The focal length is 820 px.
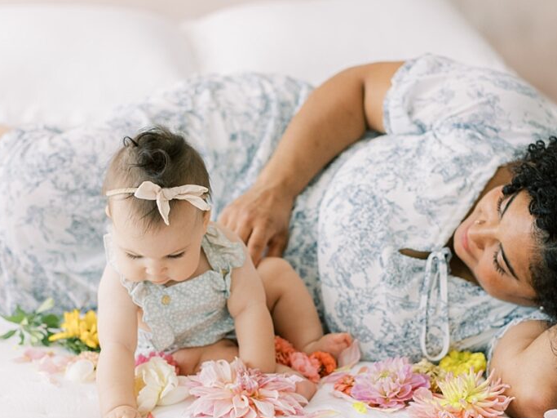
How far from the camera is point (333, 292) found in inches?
55.2

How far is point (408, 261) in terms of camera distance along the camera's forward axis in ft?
4.41

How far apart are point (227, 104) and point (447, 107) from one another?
0.45 metres

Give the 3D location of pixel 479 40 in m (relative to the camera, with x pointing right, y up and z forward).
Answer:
(0.53, 0.45, 2.15)

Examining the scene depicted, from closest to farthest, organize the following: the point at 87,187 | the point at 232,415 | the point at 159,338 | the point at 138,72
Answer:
the point at 232,415, the point at 159,338, the point at 87,187, the point at 138,72

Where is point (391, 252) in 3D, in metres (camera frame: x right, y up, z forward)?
(0.19, -0.07, 1.34)

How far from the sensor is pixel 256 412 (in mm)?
1084

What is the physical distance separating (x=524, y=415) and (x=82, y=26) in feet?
4.92

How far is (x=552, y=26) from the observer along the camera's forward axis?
2.53m

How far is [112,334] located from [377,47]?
3.98ft

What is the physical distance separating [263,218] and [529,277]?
19.3 inches

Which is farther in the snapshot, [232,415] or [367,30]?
[367,30]

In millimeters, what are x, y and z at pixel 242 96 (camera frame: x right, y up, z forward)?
(-75, 234, 1705)

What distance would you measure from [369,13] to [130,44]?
0.64 meters

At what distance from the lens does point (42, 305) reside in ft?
4.88

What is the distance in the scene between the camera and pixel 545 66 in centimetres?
257

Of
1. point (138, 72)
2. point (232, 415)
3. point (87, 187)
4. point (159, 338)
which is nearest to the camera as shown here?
point (232, 415)

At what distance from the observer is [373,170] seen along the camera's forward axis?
1430 mm

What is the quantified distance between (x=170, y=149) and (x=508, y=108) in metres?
0.68

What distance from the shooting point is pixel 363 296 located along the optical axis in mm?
1360

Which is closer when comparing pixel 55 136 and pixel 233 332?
pixel 233 332

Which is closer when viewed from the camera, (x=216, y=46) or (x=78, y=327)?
(x=78, y=327)

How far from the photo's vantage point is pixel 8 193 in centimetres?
150
